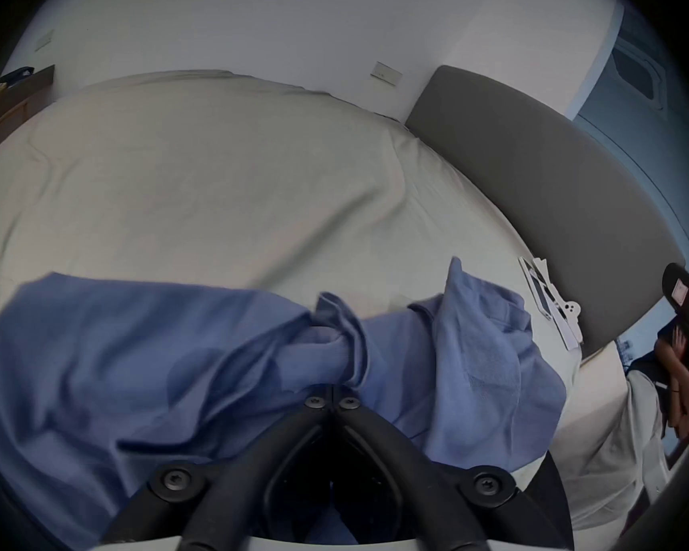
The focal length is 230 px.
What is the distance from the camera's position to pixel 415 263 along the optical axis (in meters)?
0.236

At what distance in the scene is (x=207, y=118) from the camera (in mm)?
282

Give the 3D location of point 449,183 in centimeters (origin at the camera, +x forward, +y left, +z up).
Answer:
(59.4, -30.8, 27.1)

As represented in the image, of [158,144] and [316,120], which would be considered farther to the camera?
[316,120]

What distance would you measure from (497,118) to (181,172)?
1.085 m

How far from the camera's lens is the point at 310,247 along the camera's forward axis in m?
0.184

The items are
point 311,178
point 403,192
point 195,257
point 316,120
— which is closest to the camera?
point 195,257

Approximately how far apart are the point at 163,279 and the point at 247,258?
2.40 inches

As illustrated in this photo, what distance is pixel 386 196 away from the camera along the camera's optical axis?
1.019ft

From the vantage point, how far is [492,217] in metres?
0.601

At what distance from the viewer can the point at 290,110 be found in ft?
1.521

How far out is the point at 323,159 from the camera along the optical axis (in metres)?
0.312

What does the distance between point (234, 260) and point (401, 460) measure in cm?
14.9

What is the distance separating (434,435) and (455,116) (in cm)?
124.6

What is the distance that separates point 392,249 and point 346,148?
0.268m

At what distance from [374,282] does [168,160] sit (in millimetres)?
255

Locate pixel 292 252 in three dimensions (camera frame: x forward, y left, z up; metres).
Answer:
(0.173, 0.040, 0.018)

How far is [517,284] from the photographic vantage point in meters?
0.366

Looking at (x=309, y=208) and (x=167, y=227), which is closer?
(x=167, y=227)

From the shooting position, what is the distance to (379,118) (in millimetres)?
941

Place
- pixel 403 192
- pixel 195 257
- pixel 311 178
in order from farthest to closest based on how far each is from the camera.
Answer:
pixel 403 192 > pixel 311 178 > pixel 195 257

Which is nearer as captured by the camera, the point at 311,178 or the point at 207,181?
the point at 207,181

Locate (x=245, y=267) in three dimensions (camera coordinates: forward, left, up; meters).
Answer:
(0.148, 0.068, 0.006)
